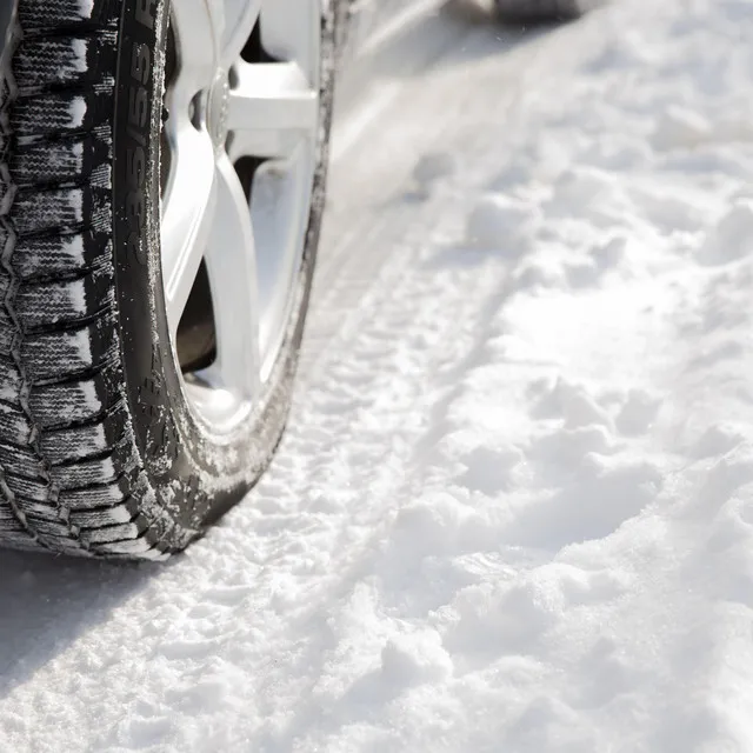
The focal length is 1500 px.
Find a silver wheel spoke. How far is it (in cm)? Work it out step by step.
Position in the image: (234, 286)
Edge pixels: (225, 157), (241, 397)
Size in the image = sqrt((241 - 225)**2 + (397 - 157)**2) = 241 px
Real size ~ 18.1 cm
Distance from the camera = focal length * real size / size in the image = 1500 * 18.1 / 241 = 112.7 cm
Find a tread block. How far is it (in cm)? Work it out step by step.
Position in the image: (64, 60)
Edge pixels: (13, 68), (114, 51)
Size in the image = sqrt((114 - 13)**2 + (68 - 51)**2) = 102 px
Real size ~ 5.8 cm
Distance from the camera = focal length * real size / size in the image = 1500 * 5.8 / 102 = 85.3 cm
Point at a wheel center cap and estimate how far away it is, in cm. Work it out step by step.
Position in the image: (218, 108)
Edge pixels: (217, 148), (220, 71)
Size in the image = sqrt((220 - 217)**2 + (148 - 71)**2) = 77 px
Real size ~ 5.6 cm
Distance from the camera = focal length * real size / size in the image = 1500 * 5.6 / 77 = 109.1 cm
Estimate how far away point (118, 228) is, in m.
0.883
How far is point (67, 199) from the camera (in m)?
0.861
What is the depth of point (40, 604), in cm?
105.0
